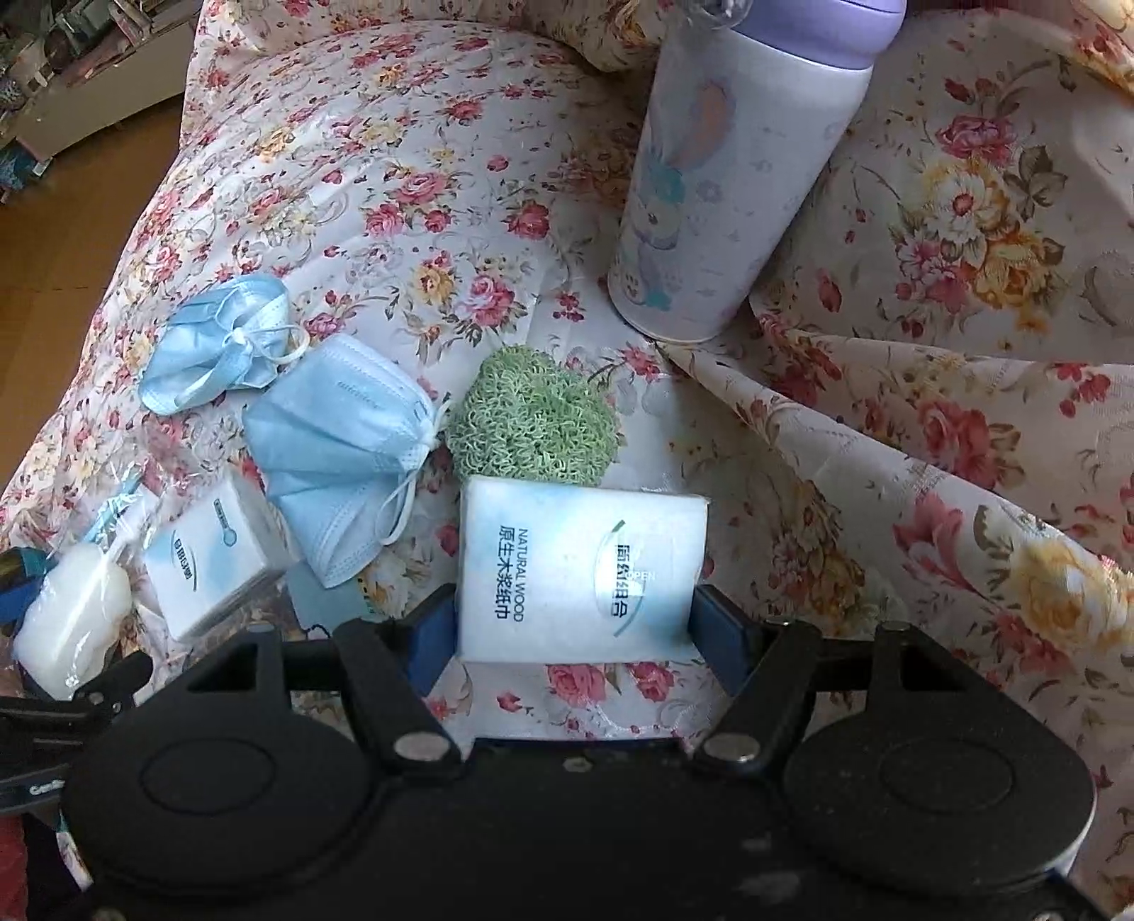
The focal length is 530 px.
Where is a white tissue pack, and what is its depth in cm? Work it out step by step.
Position in the image: (582, 559)
Edges: (459, 568), (695, 584)
Span in pixels = sqrt((695 - 459)^2 + (584 - 568)^2) = 237 px
True span ≈ 6.1 cm
Depth = focal length * true span / span in pixels = 530 * 6.1 / 237 = 13.6 cm
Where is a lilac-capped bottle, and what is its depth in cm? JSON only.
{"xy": [737, 169], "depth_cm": 13.7}
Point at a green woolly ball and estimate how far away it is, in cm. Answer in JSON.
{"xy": [532, 419], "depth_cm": 17.6}
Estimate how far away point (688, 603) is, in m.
0.134
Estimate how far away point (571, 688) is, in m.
0.202
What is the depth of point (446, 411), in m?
0.232
